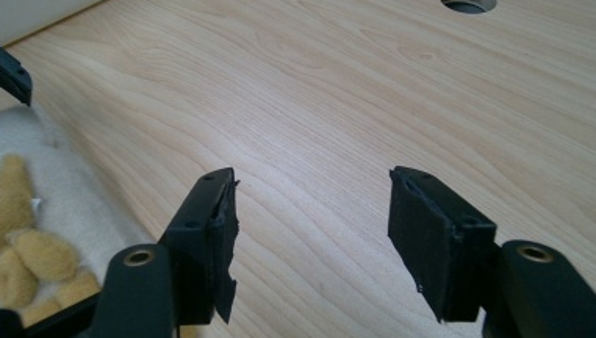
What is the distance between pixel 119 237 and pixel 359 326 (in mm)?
133

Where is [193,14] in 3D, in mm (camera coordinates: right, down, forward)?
(-103, -151, 328)

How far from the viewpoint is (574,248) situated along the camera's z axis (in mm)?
188

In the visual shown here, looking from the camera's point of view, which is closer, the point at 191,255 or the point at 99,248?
the point at 191,255

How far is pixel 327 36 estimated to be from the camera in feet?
0.985

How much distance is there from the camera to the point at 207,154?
0.755ft

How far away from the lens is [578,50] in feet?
0.911

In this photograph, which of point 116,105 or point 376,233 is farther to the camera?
point 116,105

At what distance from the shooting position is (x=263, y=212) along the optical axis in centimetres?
20.4

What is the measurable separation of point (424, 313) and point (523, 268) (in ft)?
0.401

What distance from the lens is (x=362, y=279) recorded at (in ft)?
0.591

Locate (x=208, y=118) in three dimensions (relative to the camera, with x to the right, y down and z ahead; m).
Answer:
(-0.066, -0.038, 0.249)

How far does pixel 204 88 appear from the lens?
26.8 centimetres

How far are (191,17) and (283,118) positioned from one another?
0.165 m

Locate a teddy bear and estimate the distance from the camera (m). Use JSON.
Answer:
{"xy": [7, 216], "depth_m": 0.149}

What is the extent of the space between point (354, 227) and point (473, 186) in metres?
0.079

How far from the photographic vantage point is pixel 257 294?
17.6 cm

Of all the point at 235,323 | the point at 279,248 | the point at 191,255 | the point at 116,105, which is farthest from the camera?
the point at 116,105
